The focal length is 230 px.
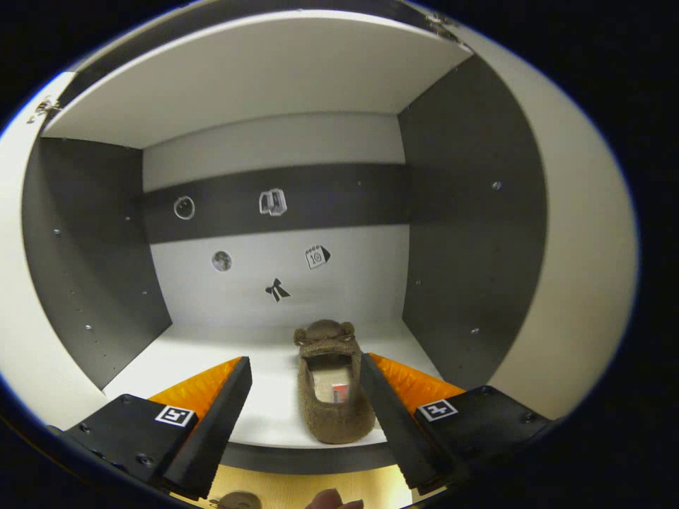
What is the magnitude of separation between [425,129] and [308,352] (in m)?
0.36

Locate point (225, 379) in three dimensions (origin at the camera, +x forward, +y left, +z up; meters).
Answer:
(0.096, 0.060, -0.080)

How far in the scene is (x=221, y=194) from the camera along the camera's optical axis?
346 mm

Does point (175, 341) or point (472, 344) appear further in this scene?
point (175, 341)

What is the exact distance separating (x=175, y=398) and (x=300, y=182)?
367mm

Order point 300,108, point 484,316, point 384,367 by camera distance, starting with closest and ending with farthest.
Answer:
point 384,367, point 484,316, point 300,108

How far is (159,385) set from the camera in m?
0.19

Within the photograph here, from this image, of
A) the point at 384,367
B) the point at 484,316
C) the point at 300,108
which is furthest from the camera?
the point at 300,108

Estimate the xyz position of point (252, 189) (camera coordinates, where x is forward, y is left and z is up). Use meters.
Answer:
(0.352, 0.146, 0.128)

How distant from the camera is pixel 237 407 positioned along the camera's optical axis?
0.286 feet

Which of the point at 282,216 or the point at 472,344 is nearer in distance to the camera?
the point at 472,344

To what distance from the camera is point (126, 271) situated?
0.26m

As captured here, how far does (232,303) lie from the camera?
0.40 metres

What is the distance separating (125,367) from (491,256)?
0.53 m

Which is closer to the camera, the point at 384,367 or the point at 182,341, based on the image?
the point at 384,367

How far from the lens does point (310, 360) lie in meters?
0.24

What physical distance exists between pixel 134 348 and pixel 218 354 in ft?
0.54

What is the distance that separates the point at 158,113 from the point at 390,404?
0.42 m

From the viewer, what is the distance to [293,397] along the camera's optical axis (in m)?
0.23

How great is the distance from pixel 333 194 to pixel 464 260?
239 millimetres

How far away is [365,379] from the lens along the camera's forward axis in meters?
0.13

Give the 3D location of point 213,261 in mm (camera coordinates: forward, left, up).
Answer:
(371, 232, -13)

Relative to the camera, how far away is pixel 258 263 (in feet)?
1.26
